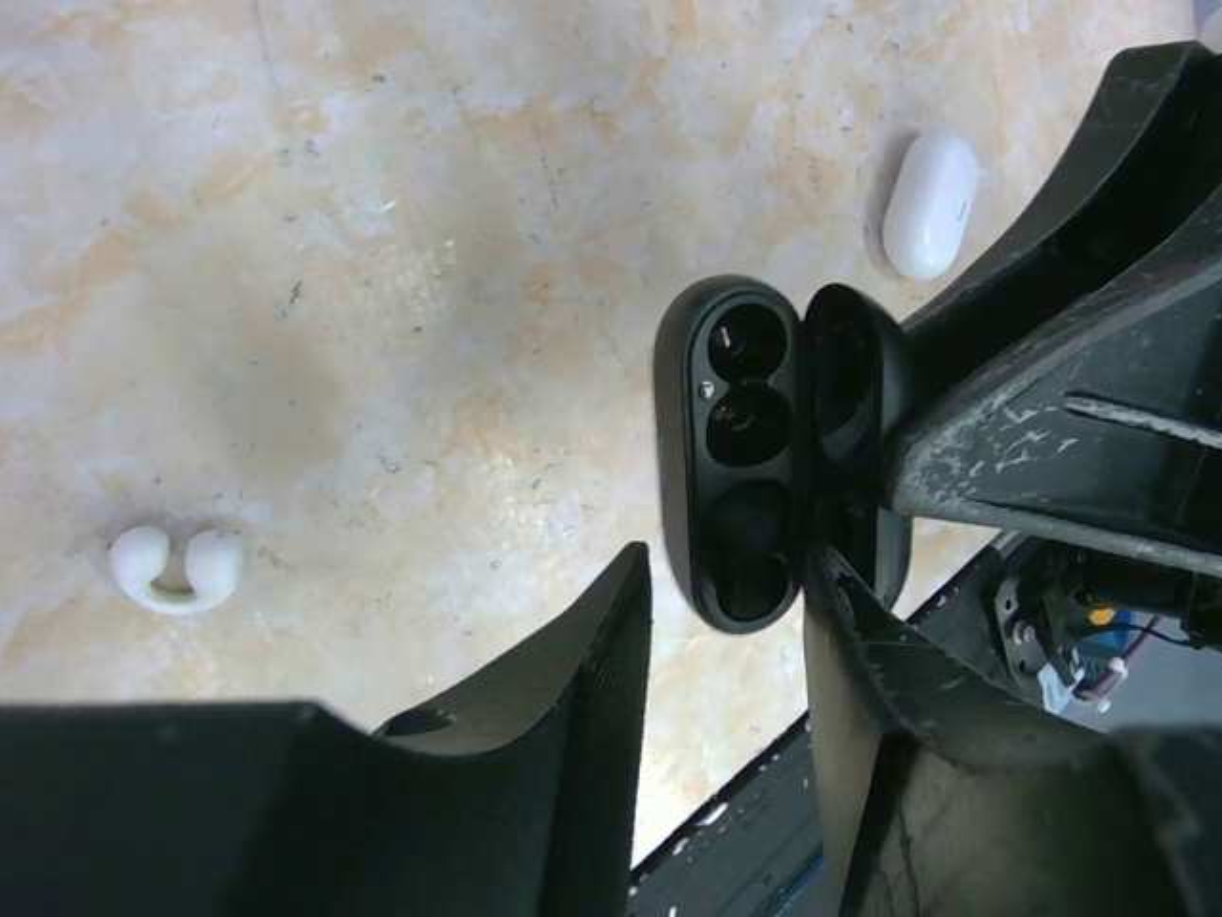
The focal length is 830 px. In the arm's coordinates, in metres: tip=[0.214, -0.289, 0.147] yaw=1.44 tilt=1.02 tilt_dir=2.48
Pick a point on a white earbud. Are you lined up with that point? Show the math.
White earbud: at (140, 554)
Where the gripper would land if lowered straight down: (726, 565)
Gap right in the image ≈ -0.080 m
Gap up in the image ≈ -0.005 m
Image right, in the arm's axes = (cos(yaw), sin(yaw)) = (cos(1.44), sin(1.44)) = (0.130, 0.991)
Image up, in the arm's axes = (-sin(yaw), cos(yaw)) = (-0.991, 0.130)
Move = gap right × image right + gap up × image up = -0.080 × (0.130, 0.991) + (-0.005) × (-0.991, 0.130) = (-0.005, -0.080) m
Goal = tip + move = (0.214, -0.289) + (-0.005, -0.080) = (0.209, -0.369) m
Length of the move = √((-0.005)² + (-0.080)²) = 0.080 m
Lined up (within 0.02 m)? 0.080 ≥ 0.02, so no
